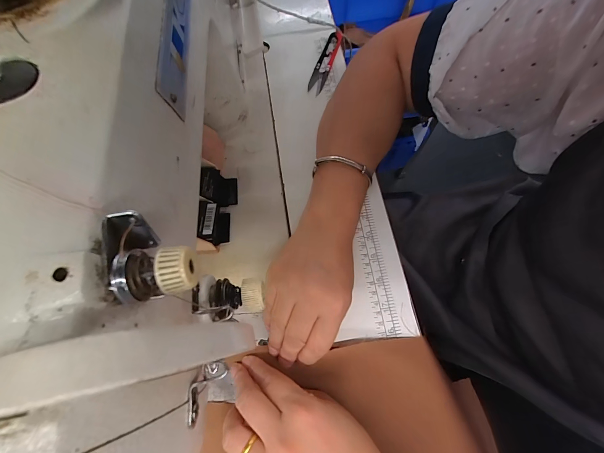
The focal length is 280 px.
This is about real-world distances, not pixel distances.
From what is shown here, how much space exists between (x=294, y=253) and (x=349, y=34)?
59.2 centimetres

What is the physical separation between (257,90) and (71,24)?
295mm

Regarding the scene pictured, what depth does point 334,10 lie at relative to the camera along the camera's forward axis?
0.60m

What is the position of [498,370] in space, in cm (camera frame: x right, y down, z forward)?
(24.8, 18.1, 35.3)

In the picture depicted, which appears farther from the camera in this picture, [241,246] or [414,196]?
[414,196]

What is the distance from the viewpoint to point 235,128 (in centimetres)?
35.9

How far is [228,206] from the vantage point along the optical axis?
32.5 cm

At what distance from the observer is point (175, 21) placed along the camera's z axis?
158 mm

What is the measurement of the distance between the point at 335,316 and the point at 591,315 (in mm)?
211

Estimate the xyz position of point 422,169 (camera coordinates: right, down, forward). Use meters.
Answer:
(0.472, -0.224, 1.091)

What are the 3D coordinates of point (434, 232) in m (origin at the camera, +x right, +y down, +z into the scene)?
(0.226, 0.009, 0.477)

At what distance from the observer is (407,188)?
115.0 cm

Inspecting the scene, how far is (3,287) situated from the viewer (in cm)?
7.7

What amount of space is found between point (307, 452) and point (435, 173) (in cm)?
109.9

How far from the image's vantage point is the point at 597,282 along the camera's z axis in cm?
20.6

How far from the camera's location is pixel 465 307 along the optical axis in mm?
388

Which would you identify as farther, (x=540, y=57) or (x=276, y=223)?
(x=276, y=223)

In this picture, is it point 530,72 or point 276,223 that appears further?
point 276,223

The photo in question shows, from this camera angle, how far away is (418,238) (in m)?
0.48

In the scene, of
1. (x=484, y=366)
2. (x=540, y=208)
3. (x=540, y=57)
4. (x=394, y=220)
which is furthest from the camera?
(x=394, y=220)

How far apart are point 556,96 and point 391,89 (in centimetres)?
14.2

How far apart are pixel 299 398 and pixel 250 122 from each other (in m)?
0.31

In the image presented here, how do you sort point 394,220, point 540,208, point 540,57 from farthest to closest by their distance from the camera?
point 394,220 → point 540,208 → point 540,57
